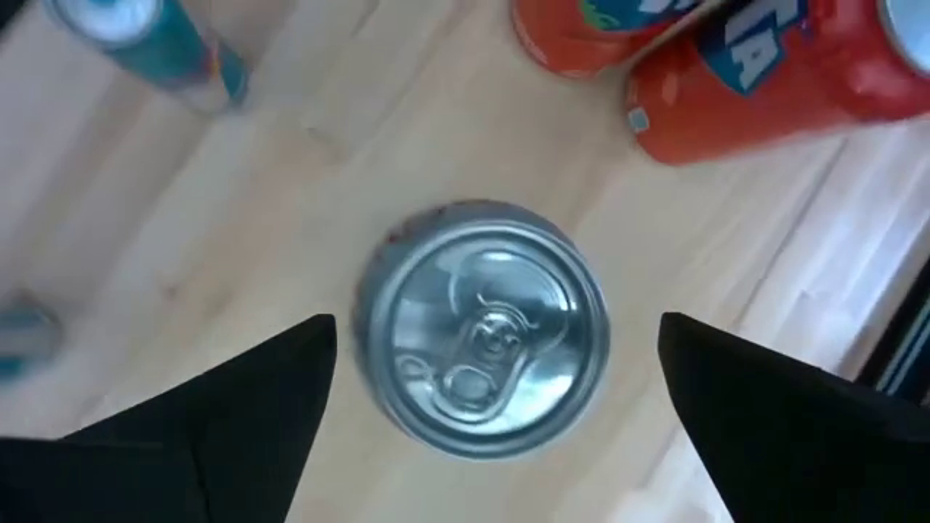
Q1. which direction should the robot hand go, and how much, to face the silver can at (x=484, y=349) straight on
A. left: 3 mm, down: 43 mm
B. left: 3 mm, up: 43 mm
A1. A.

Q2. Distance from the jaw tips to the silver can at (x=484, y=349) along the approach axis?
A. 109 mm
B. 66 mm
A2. B.

